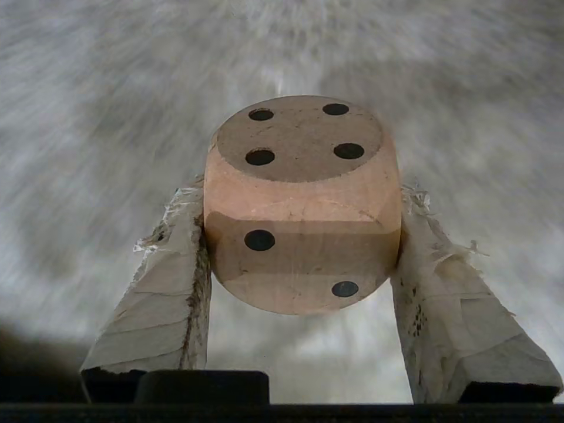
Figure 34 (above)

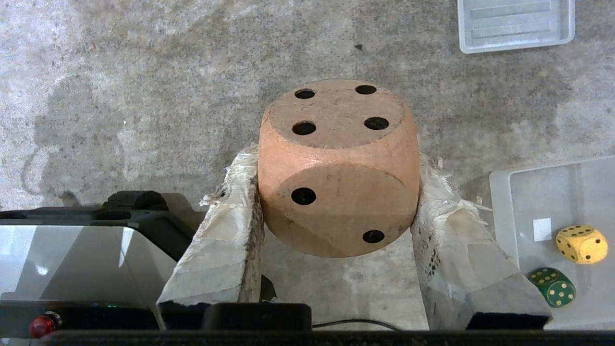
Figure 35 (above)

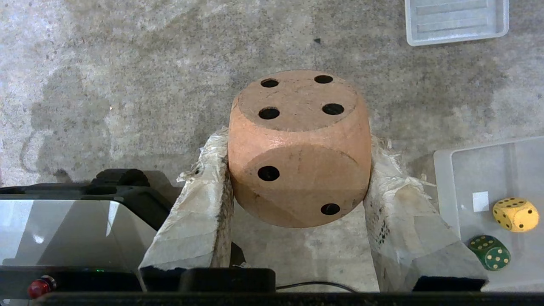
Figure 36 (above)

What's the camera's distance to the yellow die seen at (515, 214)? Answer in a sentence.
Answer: The range from the camera to the yellow die seen at (515, 214) is 51.4cm.
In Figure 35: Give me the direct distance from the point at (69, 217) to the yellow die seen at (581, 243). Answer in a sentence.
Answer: Measured point to point, the point at (69, 217) and the yellow die seen at (581, 243) are 75.4cm apart.
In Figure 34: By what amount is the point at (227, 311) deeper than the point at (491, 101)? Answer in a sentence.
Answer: With the point at (491, 101) set to zero depth, the point at (227, 311) sits at 11.1cm.
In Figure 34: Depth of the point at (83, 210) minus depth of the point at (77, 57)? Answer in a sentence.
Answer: Relative to the point at (77, 57), the point at (83, 210) is further back by 6.0cm.
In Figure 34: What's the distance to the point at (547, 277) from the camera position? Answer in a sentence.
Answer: The point at (547, 277) lies at roughly 27.8cm from the camera.
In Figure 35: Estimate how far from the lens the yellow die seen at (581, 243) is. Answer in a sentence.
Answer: As far as I can tell, the yellow die seen at (581, 243) is 51.6cm from the camera.
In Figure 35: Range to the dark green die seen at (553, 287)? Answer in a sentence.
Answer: Relative to the camera, the dark green die seen at (553, 287) sits at a depth of 52.8cm.
